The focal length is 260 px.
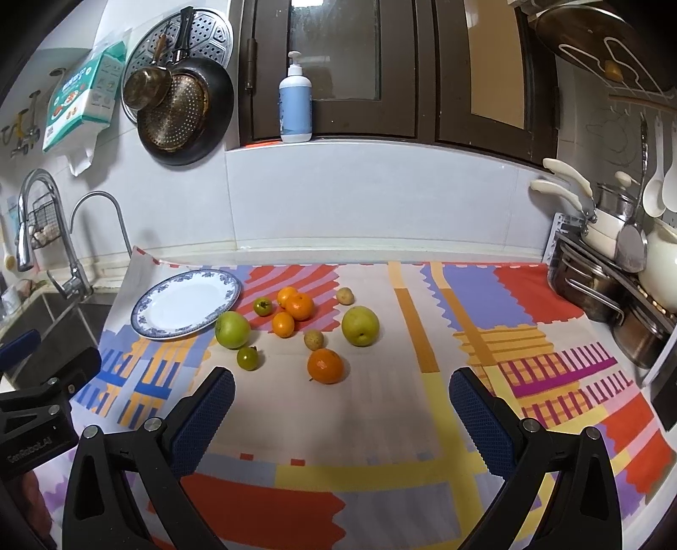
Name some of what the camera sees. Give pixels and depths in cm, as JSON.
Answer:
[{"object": "plate", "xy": [185, 303], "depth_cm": 41.8}, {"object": "tabletop", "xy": [381, 423], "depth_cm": 24.2}]

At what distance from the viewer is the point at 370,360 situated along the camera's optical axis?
31.9 cm

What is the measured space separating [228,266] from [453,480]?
53.7cm

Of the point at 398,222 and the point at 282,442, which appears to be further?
the point at 398,222

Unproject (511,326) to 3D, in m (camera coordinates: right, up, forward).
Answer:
(0.283, -0.059, 0.367)

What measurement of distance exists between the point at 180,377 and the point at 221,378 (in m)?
0.258

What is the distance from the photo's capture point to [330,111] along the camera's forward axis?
1.425ft

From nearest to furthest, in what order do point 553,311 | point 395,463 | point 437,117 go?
point 395,463
point 553,311
point 437,117

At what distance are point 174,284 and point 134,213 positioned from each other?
0.746ft

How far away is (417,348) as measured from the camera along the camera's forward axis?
0.335 meters

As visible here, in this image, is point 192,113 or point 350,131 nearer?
point 192,113

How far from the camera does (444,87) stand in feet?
1.279

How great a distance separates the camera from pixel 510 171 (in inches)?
16.61

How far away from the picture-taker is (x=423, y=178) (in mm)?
444

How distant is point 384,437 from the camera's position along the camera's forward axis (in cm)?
22.7

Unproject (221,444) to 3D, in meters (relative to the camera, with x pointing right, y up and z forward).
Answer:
(-0.122, -0.154, 0.210)

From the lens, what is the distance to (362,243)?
0.514 meters

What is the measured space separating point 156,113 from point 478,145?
2.188ft
